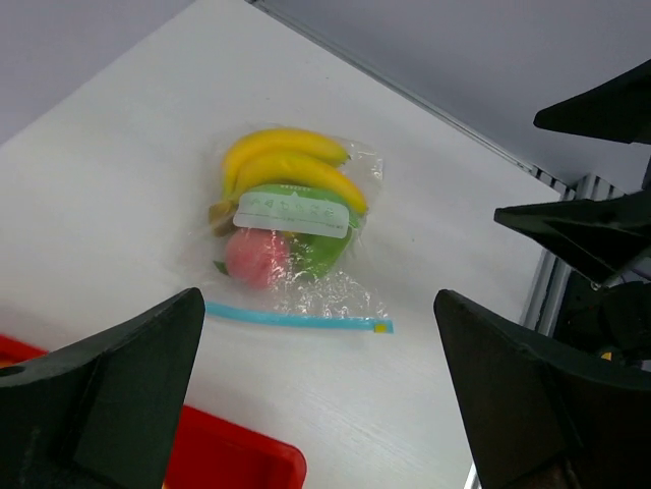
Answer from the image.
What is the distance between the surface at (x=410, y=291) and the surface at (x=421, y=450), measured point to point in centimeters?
19.5 centimeters
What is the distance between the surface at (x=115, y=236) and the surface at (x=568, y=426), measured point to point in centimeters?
51.2 centimeters
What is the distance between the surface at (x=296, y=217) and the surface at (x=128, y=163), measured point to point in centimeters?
26.1 centimeters
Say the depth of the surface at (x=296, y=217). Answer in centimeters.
42.9 centimeters
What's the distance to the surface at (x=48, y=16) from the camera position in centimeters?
46.0 centimeters
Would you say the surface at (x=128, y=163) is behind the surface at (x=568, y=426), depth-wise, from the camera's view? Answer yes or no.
Yes
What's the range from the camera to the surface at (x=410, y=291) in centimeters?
54.1 centimeters
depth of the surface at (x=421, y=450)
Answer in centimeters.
46.3 centimeters
